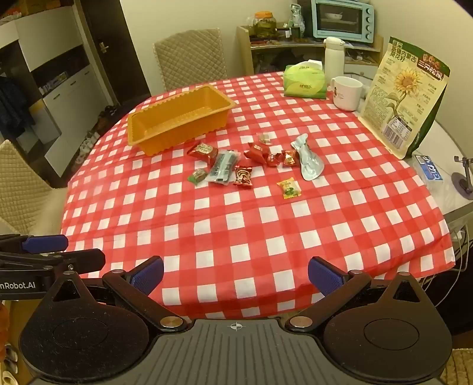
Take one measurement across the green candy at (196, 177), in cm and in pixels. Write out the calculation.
Real size ≈ 3.6 cm
Opposite edges: (192, 182), (204, 169)
Size in pixels = √((204 − 192)² + (182 − 169)²) = 18 px
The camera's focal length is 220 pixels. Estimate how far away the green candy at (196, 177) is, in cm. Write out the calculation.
Depth = focal length × real size / size in pixels = 220 × 3.6 / 18 = 44.0 cm
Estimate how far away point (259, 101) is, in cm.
61.7
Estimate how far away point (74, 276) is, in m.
0.070
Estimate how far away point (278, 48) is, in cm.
125.9
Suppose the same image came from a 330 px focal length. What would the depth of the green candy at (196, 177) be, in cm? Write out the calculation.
Depth = focal length × real size / size in pixels = 330 × 3.6 / 18 = 66.0 cm
